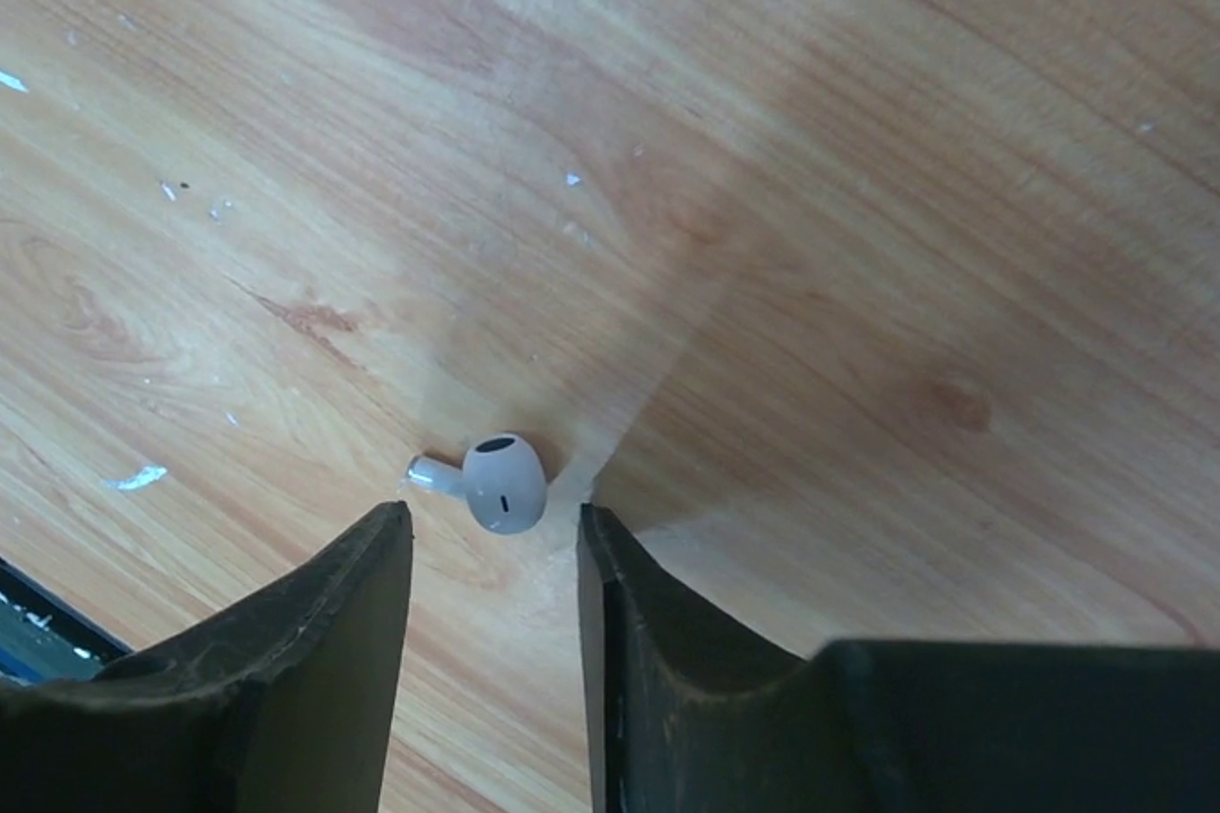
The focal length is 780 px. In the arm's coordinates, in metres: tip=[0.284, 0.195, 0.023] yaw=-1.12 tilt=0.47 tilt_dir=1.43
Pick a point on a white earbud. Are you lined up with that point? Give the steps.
White earbud: at (500, 476)
Spot straight below the gripper: (485, 521)
Gap right in the picture ~ 0.003 m
Gap up in the picture ~ 0.012 m
Picture right, in the arm's axes = (cos(yaw), sin(yaw)) = (cos(-1.12), sin(-1.12)) = (0.436, -0.900)
Picture up, in the arm's axes = (-sin(yaw), cos(yaw)) = (0.900, 0.436)
Move = gap right * picture right + gap up * picture up = 0.003 * (0.436, -0.900) + 0.012 * (0.900, 0.436) = (0.012, 0.003) m
New position = tip + move = (0.284, 0.195) + (0.012, 0.003) = (0.296, 0.198) m
Distance to move = sqrt(0.012**2 + 0.003**2) = 0.012 m
Lined up (within 0.02 m)? 0.012 < 0.02, so yes
